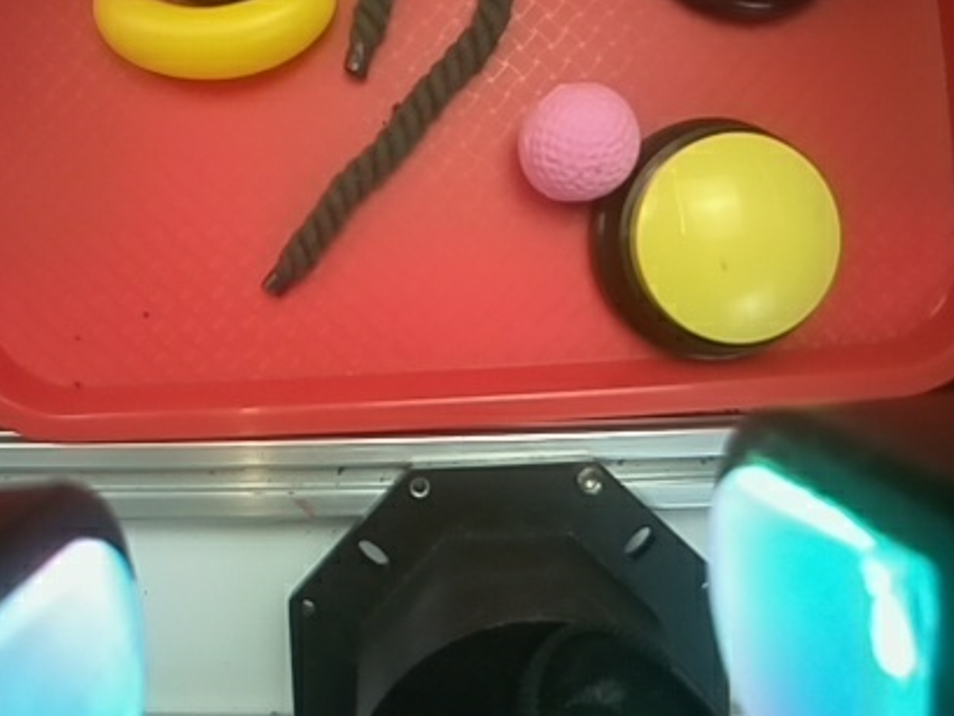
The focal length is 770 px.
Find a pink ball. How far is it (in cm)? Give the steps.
Pixel: (577, 138)
Opposite edges: (534, 188), (624, 98)
Span in the image = sqrt((624 - 534)**2 + (188 - 98)**2) = 127 px
True span ~ 4.3 cm
Depth = focal length * true span / span in the image = 770 * 4.3 / 127 = 26.1 cm
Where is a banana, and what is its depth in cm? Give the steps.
Pixel: (211, 31)
Opposite edges: (95, 25), (324, 32)
Span in the image = sqrt((324 - 95)**2 + (32 - 25)**2) = 229 px
True span ~ 7.9 cm
Depth = focal length * true span / span in the image = 770 * 7.9 / 229 = 26.6 cm
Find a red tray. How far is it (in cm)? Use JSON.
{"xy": [31, 297], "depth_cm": 28.5}
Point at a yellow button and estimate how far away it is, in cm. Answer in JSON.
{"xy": [735, 234], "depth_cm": 25.3}
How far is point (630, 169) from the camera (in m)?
0.258
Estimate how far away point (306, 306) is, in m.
0.285
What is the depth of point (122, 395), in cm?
28.4
